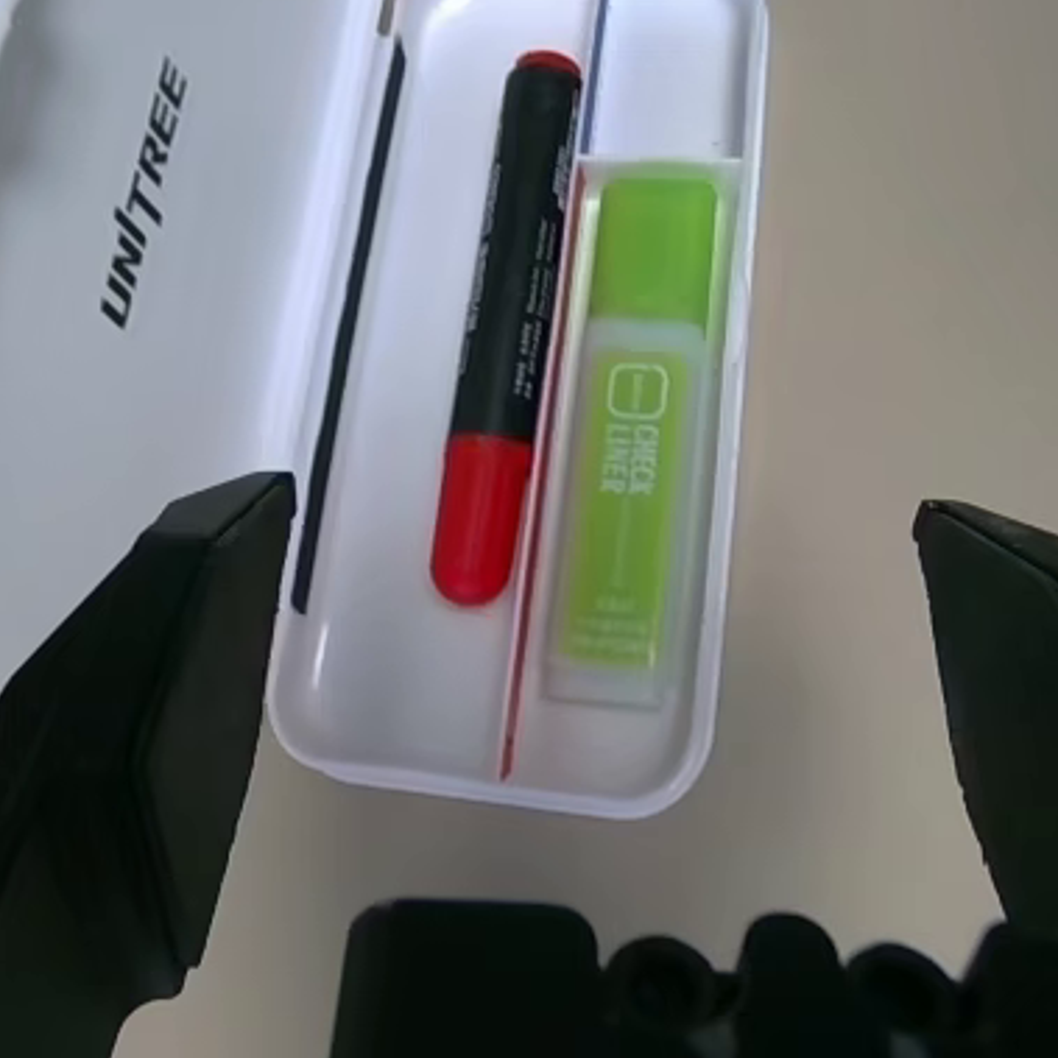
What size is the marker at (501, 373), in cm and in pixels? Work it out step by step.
Physical span ≈ 12.6 cm
Endpoints: (466, 605), (551, 50)
Apparent span = sqrt((551 - 466)^2 + (605 - 50)^2) = 561 px
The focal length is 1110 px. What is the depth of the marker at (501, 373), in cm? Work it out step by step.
Depth = focal length * physical span / apparent span = 1110 * 12.6 / 561 = 24.9 cm
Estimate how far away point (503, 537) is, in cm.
22.2
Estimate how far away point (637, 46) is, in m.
0.260
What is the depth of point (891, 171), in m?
0.244
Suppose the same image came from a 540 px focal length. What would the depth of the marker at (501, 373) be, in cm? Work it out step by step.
Depth = focal length * physical span / apparent span = 540 * 12.6 / 561 = 12.1 cm
